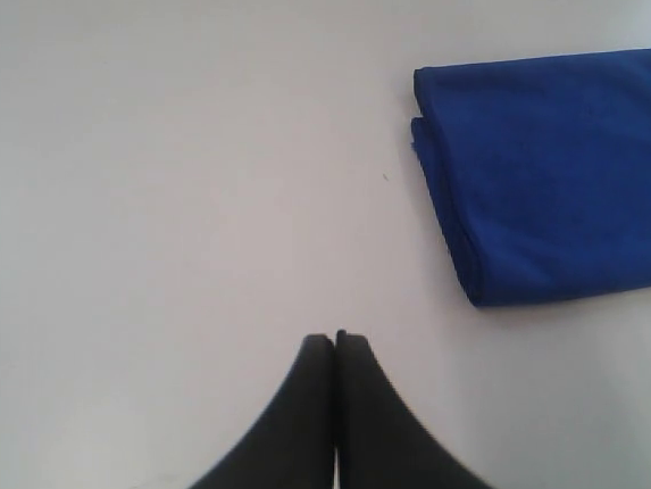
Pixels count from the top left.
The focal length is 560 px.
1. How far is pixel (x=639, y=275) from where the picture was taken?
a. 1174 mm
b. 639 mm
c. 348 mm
c
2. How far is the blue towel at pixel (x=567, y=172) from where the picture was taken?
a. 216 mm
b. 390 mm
b
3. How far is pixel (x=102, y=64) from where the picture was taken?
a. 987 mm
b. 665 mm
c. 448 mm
c
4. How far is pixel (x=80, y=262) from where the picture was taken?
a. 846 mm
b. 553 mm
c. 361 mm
c
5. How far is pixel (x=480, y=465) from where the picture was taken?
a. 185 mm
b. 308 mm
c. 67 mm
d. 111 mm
b
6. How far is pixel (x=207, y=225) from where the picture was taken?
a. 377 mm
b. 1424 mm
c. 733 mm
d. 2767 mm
a
